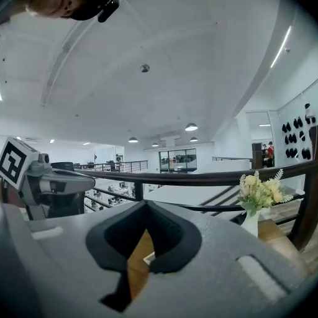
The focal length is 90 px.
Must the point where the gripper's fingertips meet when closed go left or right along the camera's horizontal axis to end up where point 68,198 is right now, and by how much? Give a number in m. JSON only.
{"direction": "left", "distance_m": 0.169}

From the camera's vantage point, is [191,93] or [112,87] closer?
[112,87]

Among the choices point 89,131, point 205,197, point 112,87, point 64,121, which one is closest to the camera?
point 205,197

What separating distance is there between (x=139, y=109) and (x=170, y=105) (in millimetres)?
1221

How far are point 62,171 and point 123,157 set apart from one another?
6.092 metres

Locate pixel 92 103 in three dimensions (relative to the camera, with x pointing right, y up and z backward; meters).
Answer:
(-2.361, 2.004, -2.566)

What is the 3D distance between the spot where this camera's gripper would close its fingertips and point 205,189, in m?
2.145

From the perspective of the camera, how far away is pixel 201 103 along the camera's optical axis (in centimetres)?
330.0

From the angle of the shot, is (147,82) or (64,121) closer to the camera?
(147,82)

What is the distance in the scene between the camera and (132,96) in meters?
2.733

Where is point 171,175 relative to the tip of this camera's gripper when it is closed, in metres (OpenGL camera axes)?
(0.101, -0.062, -0.510)

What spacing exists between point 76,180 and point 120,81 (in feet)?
10.257

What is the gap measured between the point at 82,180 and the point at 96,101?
12.318 ft

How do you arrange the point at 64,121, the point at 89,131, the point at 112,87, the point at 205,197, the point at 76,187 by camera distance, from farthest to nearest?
the point at 89,131
the point at 64,121
the point at 112,87
the point at 205,197
the point at 76,187

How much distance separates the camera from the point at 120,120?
12.748 feet

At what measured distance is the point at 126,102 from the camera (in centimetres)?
292.7

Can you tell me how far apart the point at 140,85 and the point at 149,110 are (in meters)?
1.254

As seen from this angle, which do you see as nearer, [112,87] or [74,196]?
[74,196]

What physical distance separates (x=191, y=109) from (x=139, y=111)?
2214mm

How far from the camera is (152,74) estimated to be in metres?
2.061

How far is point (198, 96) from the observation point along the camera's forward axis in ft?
9.818

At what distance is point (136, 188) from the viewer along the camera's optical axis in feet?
2.425

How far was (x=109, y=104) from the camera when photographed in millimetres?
2850

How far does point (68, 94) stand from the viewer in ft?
5.912

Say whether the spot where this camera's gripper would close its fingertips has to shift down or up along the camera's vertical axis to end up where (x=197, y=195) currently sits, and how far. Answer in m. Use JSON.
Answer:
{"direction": "down", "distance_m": 0.741}

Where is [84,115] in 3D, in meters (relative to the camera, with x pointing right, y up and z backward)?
(-3.049, 1.827, -2.925)

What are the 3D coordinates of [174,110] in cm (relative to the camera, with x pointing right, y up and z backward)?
(68.5, 204.9, -375.2)
